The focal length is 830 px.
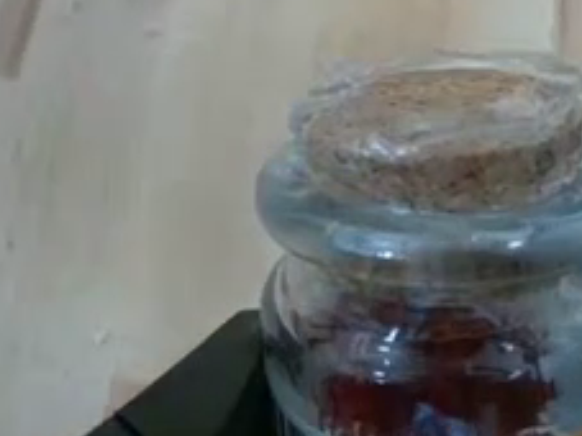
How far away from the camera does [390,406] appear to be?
0.247 ft

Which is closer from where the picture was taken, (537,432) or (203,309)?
(537,432)

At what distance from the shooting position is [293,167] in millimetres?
80

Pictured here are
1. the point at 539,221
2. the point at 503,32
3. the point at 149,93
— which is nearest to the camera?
the point at 539,221

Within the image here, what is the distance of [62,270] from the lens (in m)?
0.234

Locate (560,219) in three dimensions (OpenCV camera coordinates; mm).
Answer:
(24, 0, 73)

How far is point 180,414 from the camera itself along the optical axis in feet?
0.253

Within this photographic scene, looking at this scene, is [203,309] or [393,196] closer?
[393,196]

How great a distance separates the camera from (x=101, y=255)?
23.8 cm

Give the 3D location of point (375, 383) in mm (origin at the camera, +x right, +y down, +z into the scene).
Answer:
(8, 15, 75)

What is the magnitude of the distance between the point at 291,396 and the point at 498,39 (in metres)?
0.245

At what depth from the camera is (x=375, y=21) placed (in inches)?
11.34

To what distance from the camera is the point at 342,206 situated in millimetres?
75

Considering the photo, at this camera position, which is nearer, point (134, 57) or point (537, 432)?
point (537, 432)

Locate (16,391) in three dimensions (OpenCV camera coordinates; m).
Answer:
(-0.070, 0.045, 0.221)

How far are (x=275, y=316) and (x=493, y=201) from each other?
0.083 feet

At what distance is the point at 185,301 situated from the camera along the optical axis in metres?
0.239

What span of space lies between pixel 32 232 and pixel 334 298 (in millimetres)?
175

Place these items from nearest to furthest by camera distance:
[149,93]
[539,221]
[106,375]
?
[539,221] → [106,375] → [149,93]

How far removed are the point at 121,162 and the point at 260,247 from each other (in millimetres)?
48

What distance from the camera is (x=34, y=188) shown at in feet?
0.786
